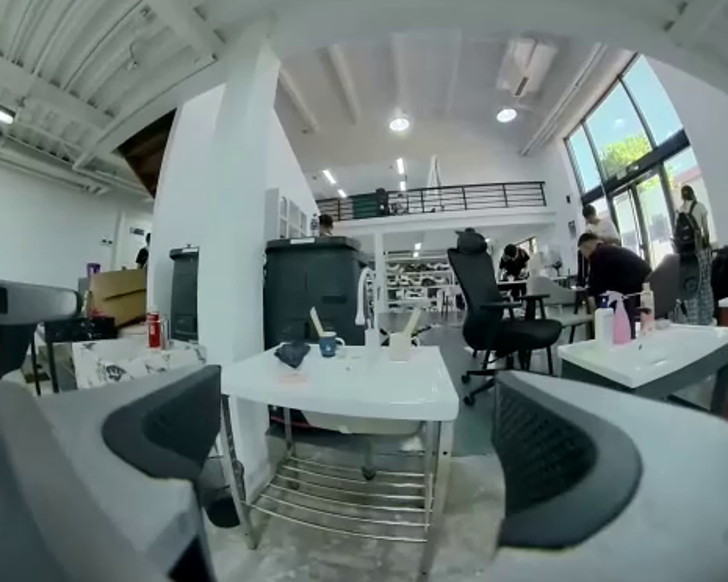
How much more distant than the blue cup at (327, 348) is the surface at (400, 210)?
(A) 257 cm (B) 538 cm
(B) 538 cm

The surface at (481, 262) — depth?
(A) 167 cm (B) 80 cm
(A) 167 cm

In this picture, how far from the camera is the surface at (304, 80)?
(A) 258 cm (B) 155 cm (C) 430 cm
(C) 430 cm

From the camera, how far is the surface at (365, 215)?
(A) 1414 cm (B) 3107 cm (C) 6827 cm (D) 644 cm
(D) 644 cm

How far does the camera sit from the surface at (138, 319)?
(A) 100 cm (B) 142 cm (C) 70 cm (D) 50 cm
(B) 142 cm

